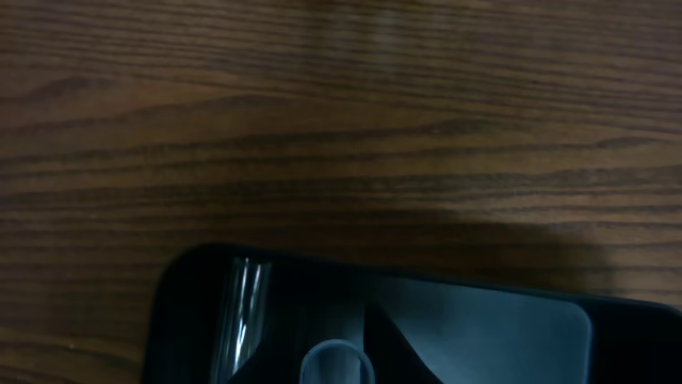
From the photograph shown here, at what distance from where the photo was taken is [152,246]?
16.1 centimetres

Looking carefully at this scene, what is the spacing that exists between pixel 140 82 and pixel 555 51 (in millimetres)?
201

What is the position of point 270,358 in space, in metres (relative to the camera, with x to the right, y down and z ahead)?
(-0.012, 0.032, 0.066)

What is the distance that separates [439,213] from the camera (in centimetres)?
15.9

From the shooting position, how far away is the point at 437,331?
151 mm

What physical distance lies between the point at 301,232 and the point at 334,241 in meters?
0.02

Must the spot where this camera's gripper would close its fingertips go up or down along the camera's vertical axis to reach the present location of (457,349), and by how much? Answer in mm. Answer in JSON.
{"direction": "down", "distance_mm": 32}

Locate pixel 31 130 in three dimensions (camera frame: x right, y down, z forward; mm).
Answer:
(-147, -30, 166)

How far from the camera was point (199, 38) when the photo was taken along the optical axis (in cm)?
16.7

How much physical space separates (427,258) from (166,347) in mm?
125

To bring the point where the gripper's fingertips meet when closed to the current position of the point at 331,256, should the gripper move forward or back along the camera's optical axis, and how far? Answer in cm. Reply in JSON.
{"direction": "forward", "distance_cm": 6.2}

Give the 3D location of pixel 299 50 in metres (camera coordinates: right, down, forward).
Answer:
(-0.017, -0.069, 0.166)

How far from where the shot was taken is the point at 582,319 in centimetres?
14.8

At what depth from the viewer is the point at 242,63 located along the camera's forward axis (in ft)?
0.55

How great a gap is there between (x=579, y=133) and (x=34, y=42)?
0.27 metres

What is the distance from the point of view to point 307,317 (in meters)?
0.15

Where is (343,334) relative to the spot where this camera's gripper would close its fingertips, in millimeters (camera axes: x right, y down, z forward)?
(4, 26, 54)

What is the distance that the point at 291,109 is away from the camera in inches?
6.45

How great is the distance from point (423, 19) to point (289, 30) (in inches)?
2.56

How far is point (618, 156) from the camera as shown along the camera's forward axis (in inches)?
6.29

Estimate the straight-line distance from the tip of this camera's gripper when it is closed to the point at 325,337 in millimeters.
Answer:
61

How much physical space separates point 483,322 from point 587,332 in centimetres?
4.4
